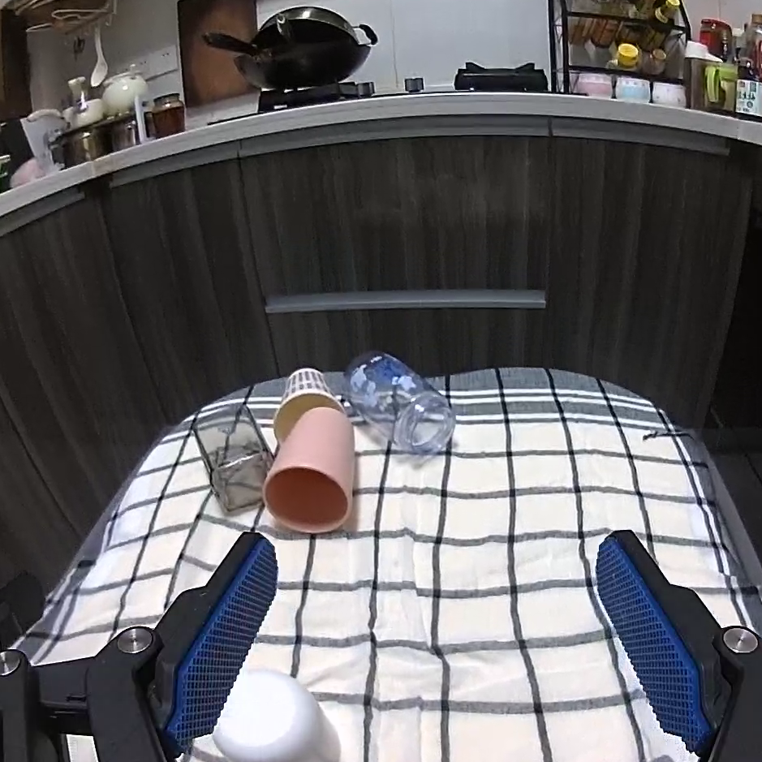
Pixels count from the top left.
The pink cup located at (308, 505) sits 41.7 cm from the camera.
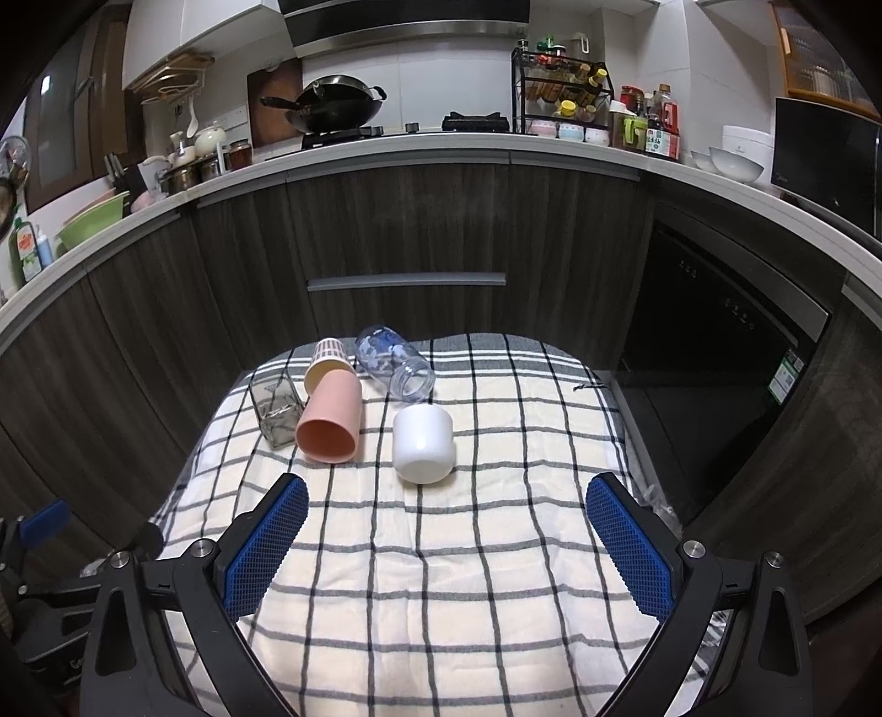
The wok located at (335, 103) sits 72.8 cm from the camera.
